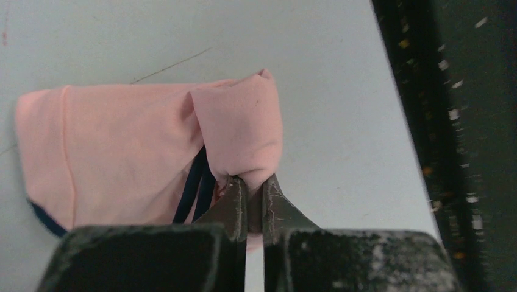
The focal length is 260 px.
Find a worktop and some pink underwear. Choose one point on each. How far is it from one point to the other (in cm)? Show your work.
Worktop: pixel (335, 72), depth ~ 15.2 cm
Pink underwear: pixel (122, 152), depth ~ 12.7 cm
Offset in the image plane ~ 12.0 cm
Depth offset = 15.2 - 12.7 = 2.5 cm
Total distance = sqrt(offset in the image plane**2 + depth offset**2) = sqrt(12.0**2 + 2.5**2) = 12.3 cm
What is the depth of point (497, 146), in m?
0.195
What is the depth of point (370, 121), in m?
0.166
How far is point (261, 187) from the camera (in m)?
0.118
